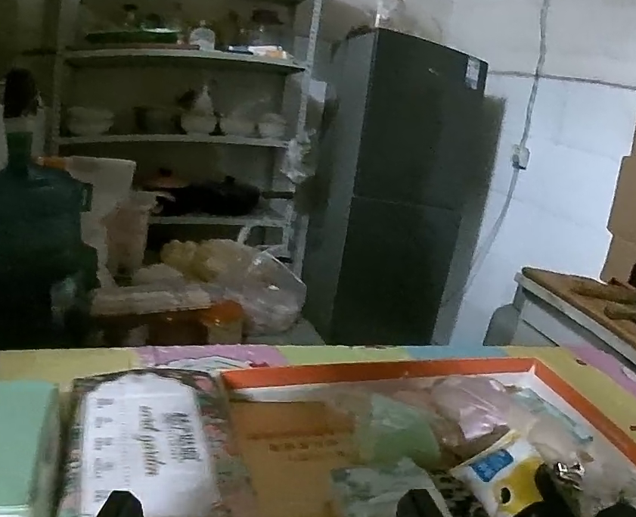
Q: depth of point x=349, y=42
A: Approx. 1.89 m.
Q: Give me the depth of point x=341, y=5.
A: Approx. 2.08 m.
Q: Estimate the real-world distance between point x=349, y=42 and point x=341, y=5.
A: Approx. 0.38 m.
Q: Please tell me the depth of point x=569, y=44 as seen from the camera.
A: Approx. 1.60 m.
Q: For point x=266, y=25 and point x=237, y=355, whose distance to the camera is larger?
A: Point x=266, y=25.
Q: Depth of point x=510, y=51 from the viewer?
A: Approx. 1.94 m.
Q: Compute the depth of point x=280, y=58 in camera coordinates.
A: Approx. 1.79 m.
